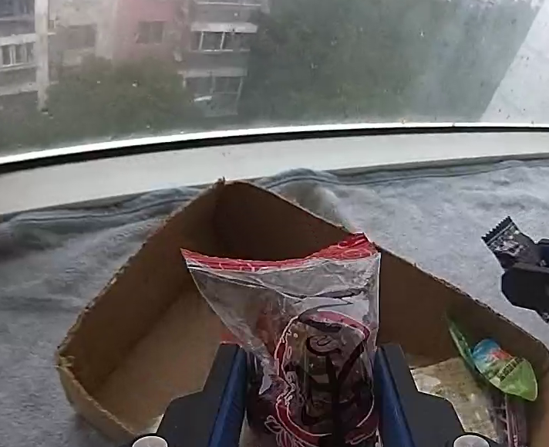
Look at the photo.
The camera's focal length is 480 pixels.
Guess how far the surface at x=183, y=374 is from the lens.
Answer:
Depth: 26.3 centimeters.
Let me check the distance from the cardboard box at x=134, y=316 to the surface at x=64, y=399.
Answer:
About 6.5 centimeters.
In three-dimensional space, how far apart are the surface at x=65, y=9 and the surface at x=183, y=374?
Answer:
Roughly 23.8 centimeters in a straight line.
